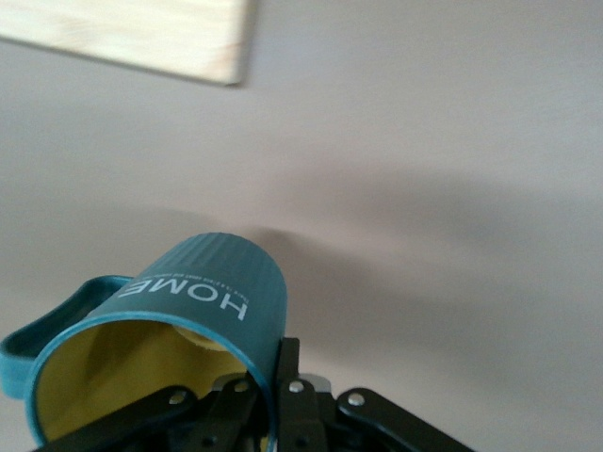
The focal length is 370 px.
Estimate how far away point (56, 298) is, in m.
0.287
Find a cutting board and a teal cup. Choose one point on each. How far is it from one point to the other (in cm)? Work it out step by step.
Cutting board: at (185, 38), depth ≈ 21.7 cm
Teal cup: at (198, 319), depth ≈ 10.9 cm
Gap in the image plane ≈ 14.7 cm
Depth gap = 21.7 - 10.9 = 10.8 cm
Straight-line distance = sqrt(gap in the image plane^2 + depth gap^2) = sqrt(14.7^2 + 10.8^2) = 18.2 cm
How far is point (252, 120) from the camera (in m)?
0.234
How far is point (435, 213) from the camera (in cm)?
23.9
